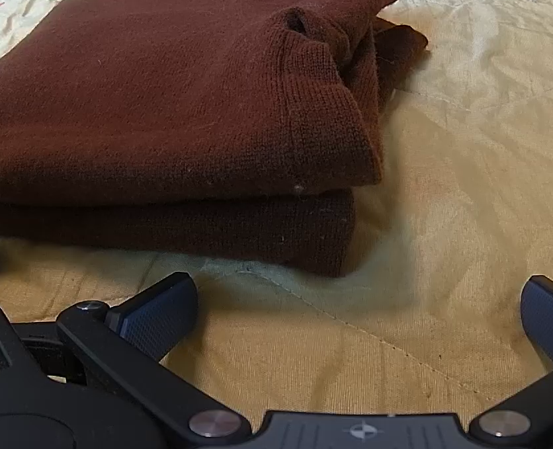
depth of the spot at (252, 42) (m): 0.163
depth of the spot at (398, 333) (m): 0.141
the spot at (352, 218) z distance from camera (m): 0.151
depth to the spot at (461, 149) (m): 0.199
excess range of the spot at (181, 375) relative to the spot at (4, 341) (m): 0.061
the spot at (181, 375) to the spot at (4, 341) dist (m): 0.068
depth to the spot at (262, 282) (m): 0.160
